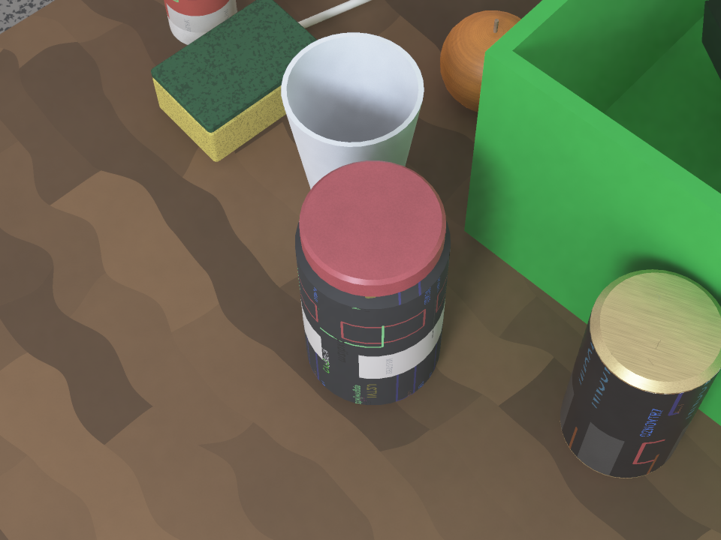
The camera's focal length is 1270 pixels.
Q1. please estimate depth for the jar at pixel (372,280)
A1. 59.2 centimeters.

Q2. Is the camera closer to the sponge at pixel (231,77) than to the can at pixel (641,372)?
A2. Nope.

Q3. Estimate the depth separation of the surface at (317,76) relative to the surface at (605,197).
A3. 10.6 centimeters.

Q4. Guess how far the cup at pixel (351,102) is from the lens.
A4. 76.6 centimeters.

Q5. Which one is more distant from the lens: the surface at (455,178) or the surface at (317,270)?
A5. The surface at (455,178).

